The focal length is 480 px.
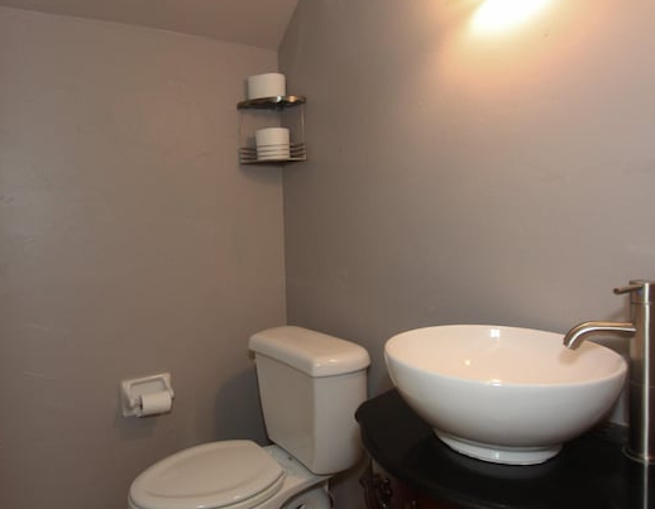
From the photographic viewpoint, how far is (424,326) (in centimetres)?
143

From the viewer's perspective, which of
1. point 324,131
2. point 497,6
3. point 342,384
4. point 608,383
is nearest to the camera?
point 608,383

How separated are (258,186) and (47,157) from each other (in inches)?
30.2

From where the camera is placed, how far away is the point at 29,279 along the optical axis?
1.62 meters

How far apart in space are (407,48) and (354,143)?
0.36 metres

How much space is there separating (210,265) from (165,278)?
0.18 m

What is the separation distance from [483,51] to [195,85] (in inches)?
44.7

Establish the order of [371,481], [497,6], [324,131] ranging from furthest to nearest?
[324,131]
[497,6]
[371,481]

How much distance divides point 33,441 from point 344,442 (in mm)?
1045

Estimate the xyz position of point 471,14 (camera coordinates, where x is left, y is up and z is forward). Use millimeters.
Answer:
(-372, 623, 1214)

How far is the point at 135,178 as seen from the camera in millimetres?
1768

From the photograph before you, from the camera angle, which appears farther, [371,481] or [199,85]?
[199,85]

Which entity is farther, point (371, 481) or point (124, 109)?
point (124, 109)

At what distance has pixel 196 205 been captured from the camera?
1889 millimetres

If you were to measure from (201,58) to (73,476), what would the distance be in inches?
62.9

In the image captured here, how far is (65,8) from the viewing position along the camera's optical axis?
1.59 meters

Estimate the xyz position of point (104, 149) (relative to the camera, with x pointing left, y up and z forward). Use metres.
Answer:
(0.79, 0.37, 1.71)

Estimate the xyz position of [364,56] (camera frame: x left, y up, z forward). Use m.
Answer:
(-0.12, 0.66, 1.56)

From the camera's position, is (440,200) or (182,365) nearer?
(440,200)

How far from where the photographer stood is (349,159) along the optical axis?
1668 mm

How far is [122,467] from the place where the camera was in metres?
1.80

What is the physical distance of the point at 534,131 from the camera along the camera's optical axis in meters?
1.10

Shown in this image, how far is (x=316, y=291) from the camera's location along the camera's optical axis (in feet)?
6.22
